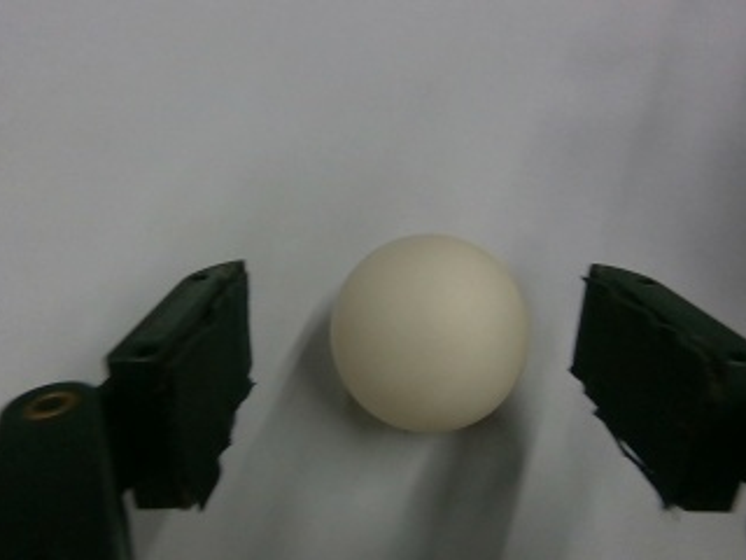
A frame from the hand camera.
What gripper opening do I need for the cream white ball? (in centimeters) 3.8 cm.
Quick one: depth of the cream white ball? (in centimeters) 8.8 cm.
